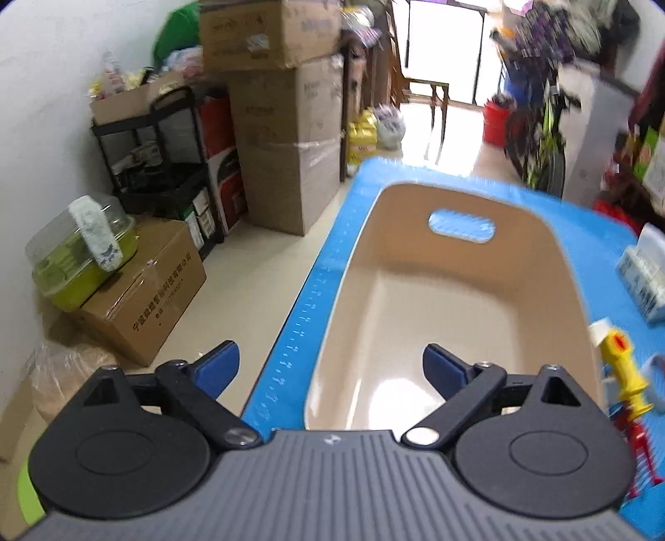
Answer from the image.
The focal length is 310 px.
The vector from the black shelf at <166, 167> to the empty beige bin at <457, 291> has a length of 828 mm.
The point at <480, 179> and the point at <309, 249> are 669 mm apart.
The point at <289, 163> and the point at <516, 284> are 811 mm apart.
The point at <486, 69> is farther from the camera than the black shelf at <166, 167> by 1492 mm.
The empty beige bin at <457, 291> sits 356 mm from the camera.
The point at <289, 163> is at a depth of 952 mm.
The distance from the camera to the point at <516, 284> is 322 mm.
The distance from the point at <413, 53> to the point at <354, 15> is 1937 mm.
